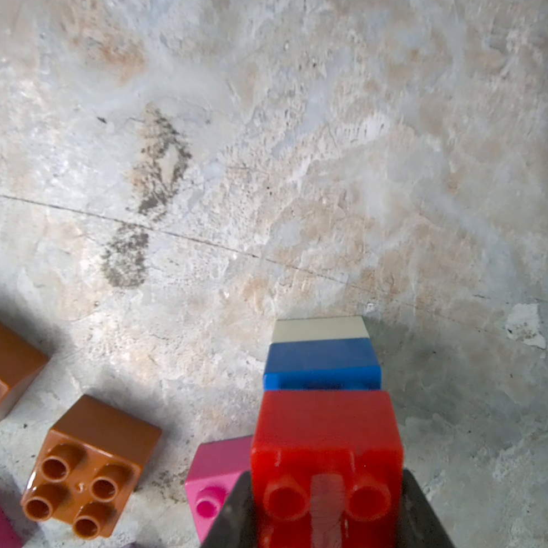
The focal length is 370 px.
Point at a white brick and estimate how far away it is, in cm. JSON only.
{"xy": [321, 328], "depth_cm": 12.5}
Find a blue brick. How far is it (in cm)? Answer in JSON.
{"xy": [321, 363], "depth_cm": 10.4}
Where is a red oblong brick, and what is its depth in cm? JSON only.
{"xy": [327, 443], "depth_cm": 7.5}
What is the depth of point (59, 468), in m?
0.12
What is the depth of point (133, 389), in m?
0.14
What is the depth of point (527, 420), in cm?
14.8
